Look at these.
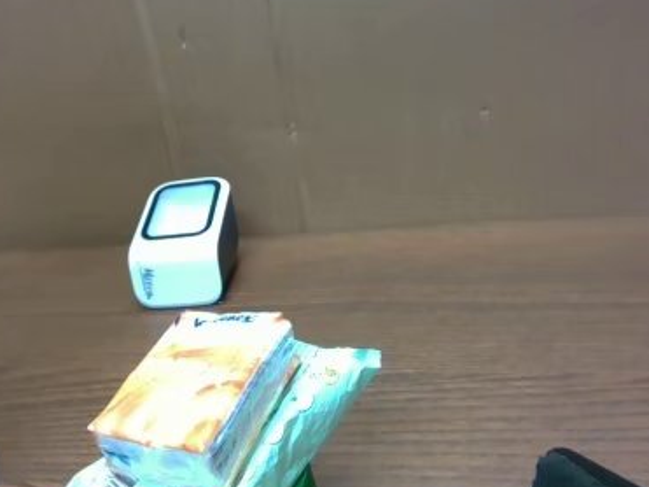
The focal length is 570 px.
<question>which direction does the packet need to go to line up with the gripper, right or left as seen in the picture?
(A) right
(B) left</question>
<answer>(A)</answer>
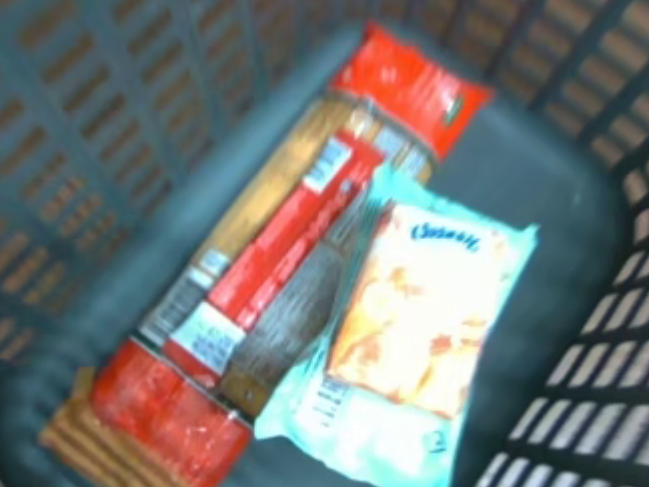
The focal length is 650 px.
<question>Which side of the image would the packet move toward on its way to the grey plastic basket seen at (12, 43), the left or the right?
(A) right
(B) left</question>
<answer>(B)</answer>
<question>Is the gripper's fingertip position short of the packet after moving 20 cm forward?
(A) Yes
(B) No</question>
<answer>(B)</answer>
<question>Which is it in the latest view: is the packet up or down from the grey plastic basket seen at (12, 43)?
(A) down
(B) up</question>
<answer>(A)</answer>
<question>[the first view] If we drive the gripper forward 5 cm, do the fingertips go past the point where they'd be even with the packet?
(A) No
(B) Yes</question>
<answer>(A)</answer>
